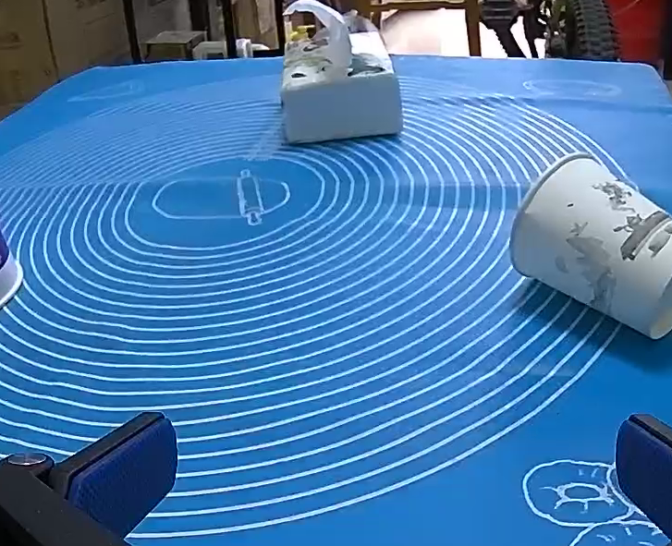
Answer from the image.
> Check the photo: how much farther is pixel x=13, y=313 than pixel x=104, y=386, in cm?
5.9
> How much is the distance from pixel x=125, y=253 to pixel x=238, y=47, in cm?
69.0
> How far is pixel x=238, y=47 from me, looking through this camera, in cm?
101.7
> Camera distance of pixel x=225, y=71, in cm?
72.0
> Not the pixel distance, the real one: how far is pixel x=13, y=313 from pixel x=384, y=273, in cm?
21.1
